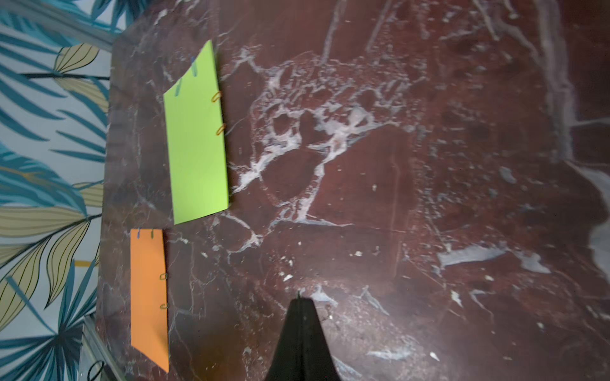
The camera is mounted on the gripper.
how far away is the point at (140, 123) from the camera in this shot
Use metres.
The point at (140, 123) sits about 0.430 m away.
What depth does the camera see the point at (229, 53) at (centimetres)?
27.5 cm from the camera.
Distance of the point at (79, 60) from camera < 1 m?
Yes
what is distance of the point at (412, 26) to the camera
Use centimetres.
The camera is 15.5 cm from the point at (412, 26).
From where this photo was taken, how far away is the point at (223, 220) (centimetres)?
Roughly 27.2 cm from the viewpoint.
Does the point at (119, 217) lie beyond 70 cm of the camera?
No
